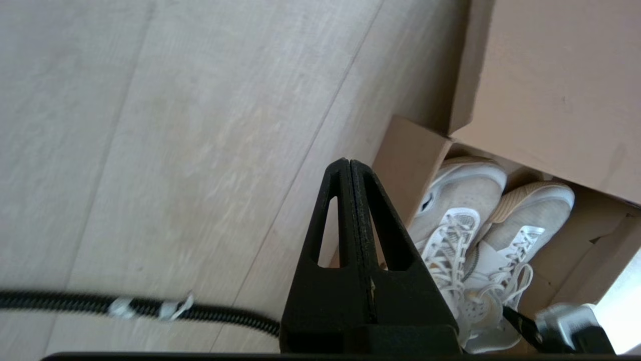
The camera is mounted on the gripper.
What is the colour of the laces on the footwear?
White
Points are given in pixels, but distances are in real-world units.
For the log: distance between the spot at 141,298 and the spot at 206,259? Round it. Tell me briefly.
10 cm
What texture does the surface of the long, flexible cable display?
Ridged, with closely spaced rings
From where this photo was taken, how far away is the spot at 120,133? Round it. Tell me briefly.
The camera is 35 cm from the spot at 120,133.
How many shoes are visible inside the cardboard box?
Two
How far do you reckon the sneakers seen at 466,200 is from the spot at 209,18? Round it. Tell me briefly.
~36 cm
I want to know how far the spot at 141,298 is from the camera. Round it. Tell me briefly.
It's about 43 cm away.
